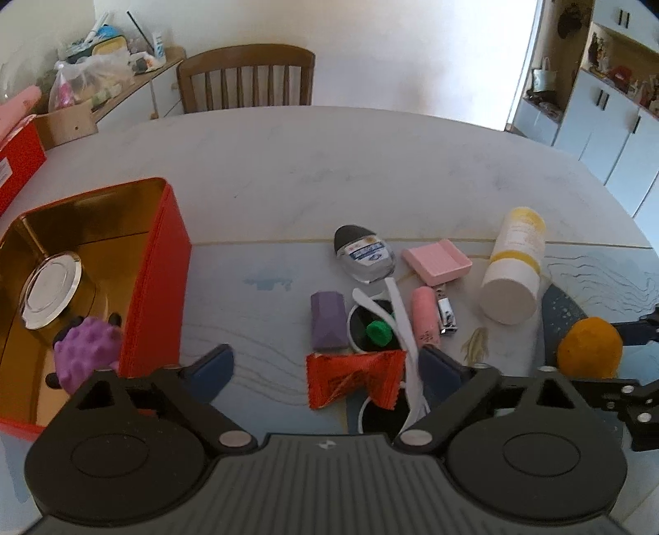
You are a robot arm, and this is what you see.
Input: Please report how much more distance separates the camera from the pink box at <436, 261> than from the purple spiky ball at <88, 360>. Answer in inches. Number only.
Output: 4.1
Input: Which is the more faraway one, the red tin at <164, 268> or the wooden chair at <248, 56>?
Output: wooden chair
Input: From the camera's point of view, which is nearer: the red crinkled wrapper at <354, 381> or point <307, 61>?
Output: red crinkled wrapper at <354, 381>
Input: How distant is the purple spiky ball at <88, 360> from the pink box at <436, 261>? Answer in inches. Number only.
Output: 9.3
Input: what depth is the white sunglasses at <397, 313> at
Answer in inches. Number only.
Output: 7.1
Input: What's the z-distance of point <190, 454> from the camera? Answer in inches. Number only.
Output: 2.1
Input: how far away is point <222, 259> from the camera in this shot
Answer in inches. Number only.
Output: 9.1
